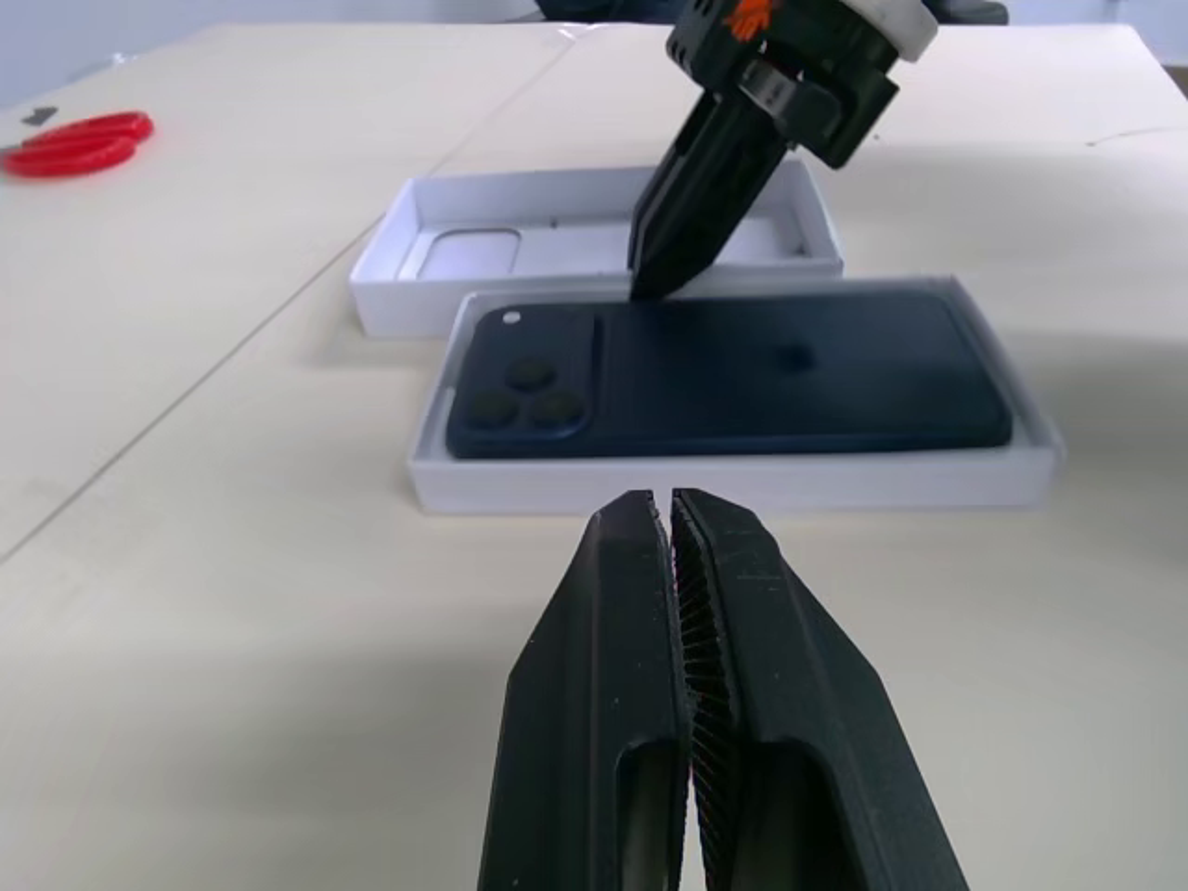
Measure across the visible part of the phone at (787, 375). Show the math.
Real size ≈ 15.4 cm
Edges: (457, 388), (982, 368)
Size in pixels = √((982 - 457)² + (388 - 368)²) = 525 px
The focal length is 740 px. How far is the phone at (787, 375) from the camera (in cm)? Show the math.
Depth = focal length · real size / size in pixels = 740 · 15.4 / 525 = 21.7 cm
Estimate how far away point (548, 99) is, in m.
0.466
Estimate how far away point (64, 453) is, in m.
0.245
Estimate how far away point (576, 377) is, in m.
0.221
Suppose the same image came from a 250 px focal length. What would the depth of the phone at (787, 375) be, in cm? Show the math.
Depth = focal length · real size / size in pixels = 250 · 15.4 / 525 = 7.3 cm
